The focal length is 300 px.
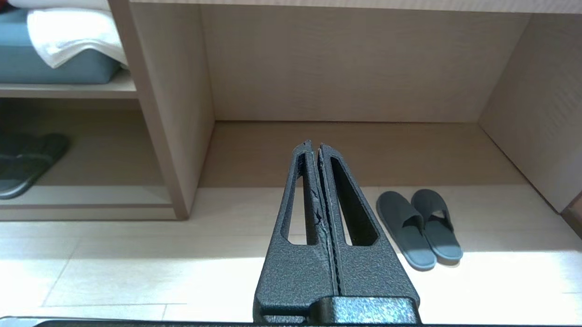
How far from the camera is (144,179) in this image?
92.1 cm

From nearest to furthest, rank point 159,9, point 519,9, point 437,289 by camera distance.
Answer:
point 519,9
point 159,9
point 437,289

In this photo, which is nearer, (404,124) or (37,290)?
(37,290)

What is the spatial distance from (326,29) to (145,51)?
676mm

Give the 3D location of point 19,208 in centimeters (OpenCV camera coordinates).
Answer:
(-76.3, 12.6, 83.8)

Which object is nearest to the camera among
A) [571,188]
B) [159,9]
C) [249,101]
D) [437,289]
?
[159,9]

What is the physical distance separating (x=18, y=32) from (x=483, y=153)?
4.751ft

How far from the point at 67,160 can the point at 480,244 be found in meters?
1.31

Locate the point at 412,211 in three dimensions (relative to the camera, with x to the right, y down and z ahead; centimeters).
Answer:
(34.9, 13.8, 85.8)

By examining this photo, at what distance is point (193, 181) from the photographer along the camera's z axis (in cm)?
94.1

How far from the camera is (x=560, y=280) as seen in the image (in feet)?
2.58

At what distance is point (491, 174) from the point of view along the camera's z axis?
1.09 metres

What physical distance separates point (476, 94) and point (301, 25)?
2.578 feet

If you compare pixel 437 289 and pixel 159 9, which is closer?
pixel 159 9

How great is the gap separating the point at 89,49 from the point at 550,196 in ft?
4.45

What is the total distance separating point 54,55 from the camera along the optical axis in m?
0.58

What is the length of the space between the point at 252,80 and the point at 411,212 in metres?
0.75

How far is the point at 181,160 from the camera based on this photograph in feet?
2.67

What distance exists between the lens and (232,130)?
1.24 m

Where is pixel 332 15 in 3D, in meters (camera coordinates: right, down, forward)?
(0.144, -0.511, 1.028)

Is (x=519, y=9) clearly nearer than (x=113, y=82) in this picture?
Yes

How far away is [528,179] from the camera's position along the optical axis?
1.05 m

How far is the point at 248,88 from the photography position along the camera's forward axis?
1194 millimetres
